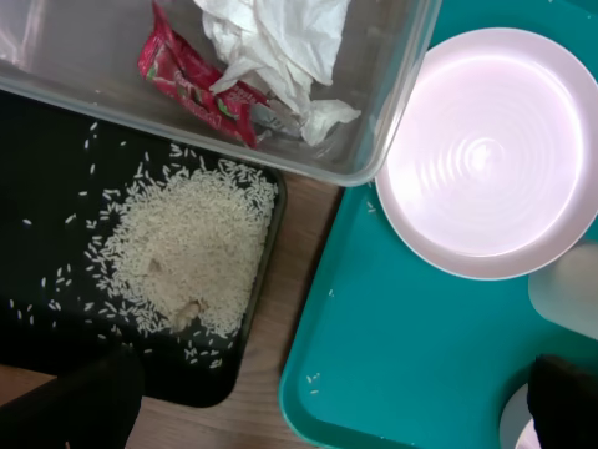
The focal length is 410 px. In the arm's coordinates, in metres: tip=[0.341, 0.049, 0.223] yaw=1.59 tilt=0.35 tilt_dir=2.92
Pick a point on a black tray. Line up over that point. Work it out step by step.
Black tray: pixel (10, 137)
Going straight down, the gripper lands at: (312, 235)
Error right in the image ≈ -0.221 m
Error up in the image ≈ 0.072 m
Image right, in the arm's axes = (cos(yaw), sin(yaw)) = (cos(1.59), sin(1.59)) = (-0.019, 1.000)
Image up, in the arm's axes = (-sin(yaw), cos(yaw)) = (-1.000, -0.019)
Move = error right × image right + error up × image up = -0.221 × (-0.019, 1.000) + 0.072 × (-1.000, -0.019) = (-0.068, -0.222) m
Target = tip + move = (0.341, 0.049) + (-0.068, -0.222) = (0.273, -0.173) m
Distance to move = √((-0.068)² + (-0.222)²) = 0.232 m
Lined up before the move (within 0.02 m)? 0.232 ≥ 0.02, so no
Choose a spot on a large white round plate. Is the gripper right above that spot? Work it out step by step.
Large white round plate: pixel (495, 173)
Going straight down, the gripper lands at: (312, 235)
Error right in the image ≈ 0.145 m
Error up in the image ≈ 0.051 m
Image right, in the arm's axes = (cos(yaw), sin(yaw)) = (cos(1.59), sin(1.59)) = (-0.019, 1.000)
Image up, in the arm's axes = (-sin(yaw), cos(yaw)) = (-1.000, -0.019)
Move = error right × image right + error up × image up = 0.145 × (-0.019, 1.000) + 0.051 × (-1.000, -0.019) = (-0.054, 0.144) m
Target = tip + move = (0.341, 0.049) + (-0.054, 0.144) = (0.287, 0.193) m
Distance to move = √((-0.054)² + 0.144²) = 0.154 m
Lined up (within 0.02 m)? 0.154 ≥ 0.02, so no
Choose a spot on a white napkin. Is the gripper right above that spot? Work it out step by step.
White napkin: pixel (274, 36)
Going straight down, the gripper lands at: (312, 235)
Error right in the image ≈ -0.025 m
Error up in the image ≈ 0.132 m
Image right, in the arm's axes = (cos(yaw), sin(yaw)) = (cos(1.59), sin(1.59)) = (-0.019, 1.000)
Image up, in the arm's axes = (-sin(yaw), cos(yaw)) = (-1.000, -0.019)
Move = error right × image right + error up × image up = -0.025 × (-0.019, 1.000) + 0.132 × (-1.000, -0.019) = (-0.132, -0.028) m
Target = tip + move = (0.341, 0.049) + (-0.132, -0.028) = (0.209, 0.021) m
Distance to move = √((-0.132)² + (-0.028)²) = 0.135 m
Lined up (within 0.02 m)? 0.135 ≥ 0.02, so no
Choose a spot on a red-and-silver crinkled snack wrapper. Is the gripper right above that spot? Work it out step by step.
Red-and-silver crinkled snack wrapper: pixel (171, 64)
Going straight down, the gripper lands at: (312, 235)
Error right in the image ≈ -0.091 m
Error up in the image ≈ 0.116 m
Image right, in the arm's axes = (cos(yaw), sin(yaw)) = (cos(1.59), sin(1.59)) = (-0.019, 1.000)
Image up, in the arm's axes = (-sin(yaw), cos(yaw)) = (-1.000, -0.019)
Move = error right × image right + error up × image up = -0.091 × (-0.019, 1.000) + 0.116 × (-1.000, -0.019) = (-0.114, -0.093) m
Target = tip + move = (0.341, 0.049) + (-0.114, -0.093) = (0.227, -0.044) m
Distance to move = √((-0.114)² + (-0.093)²) = 0.147 m
Lined up (within 0.02 m)? 0.147 ≥ 0.02, so no
